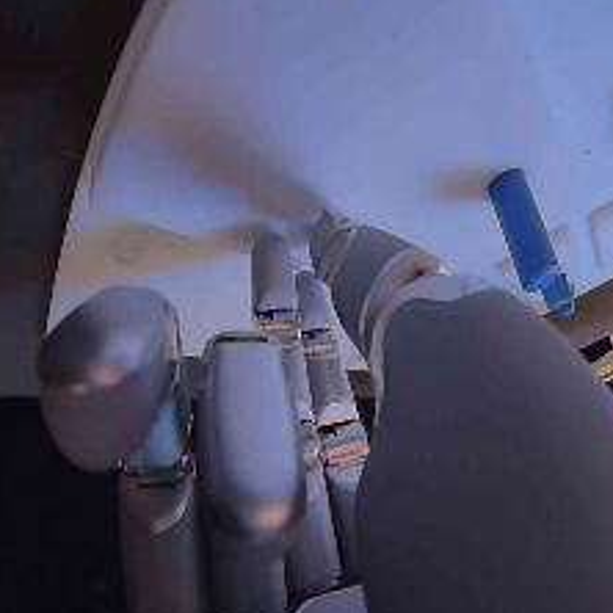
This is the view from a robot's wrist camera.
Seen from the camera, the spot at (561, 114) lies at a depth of 12 centimeters.
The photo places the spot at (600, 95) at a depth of 11 centimeters.
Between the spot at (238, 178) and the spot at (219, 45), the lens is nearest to the spot at (219, 45).
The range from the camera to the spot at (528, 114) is 12 centimeters.
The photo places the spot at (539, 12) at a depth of 8 centimeters.
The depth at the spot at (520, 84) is 11 centimeters.
